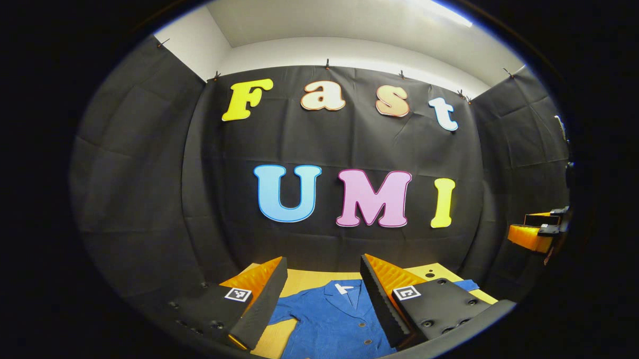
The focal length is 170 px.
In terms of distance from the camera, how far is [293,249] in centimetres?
80.8

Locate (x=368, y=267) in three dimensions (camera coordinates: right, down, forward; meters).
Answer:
(0.039, 0.078, 0.112)

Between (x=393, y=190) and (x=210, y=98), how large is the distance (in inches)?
51.01

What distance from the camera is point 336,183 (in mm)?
783

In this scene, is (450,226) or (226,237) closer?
(450,226)

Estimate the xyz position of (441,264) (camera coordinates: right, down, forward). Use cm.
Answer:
(73.0, 56.3, 68.7)

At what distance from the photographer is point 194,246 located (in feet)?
2.419

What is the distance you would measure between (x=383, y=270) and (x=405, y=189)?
2.443 ft

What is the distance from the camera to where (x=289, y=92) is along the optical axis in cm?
83.8

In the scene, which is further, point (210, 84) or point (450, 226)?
point (210, 84)

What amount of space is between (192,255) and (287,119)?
1065 mm

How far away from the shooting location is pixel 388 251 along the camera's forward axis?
2.470ft

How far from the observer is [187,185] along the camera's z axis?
30.24 inches

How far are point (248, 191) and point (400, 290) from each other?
857 mm

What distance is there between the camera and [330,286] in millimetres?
622

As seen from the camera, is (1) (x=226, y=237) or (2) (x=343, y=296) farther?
(1) (x=226, y=237)

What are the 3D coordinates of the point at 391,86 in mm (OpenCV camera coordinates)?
(426, -635, 801)

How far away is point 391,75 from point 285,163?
91.7cm

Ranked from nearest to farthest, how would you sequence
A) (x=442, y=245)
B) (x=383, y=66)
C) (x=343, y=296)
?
(x=343, y=296)
(x=442, y=245)
(x=383, y=66)

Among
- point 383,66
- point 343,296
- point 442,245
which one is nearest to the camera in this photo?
point 343,296

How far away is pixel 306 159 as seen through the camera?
799mm

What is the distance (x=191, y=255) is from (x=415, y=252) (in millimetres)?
1286

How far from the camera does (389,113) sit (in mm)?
786
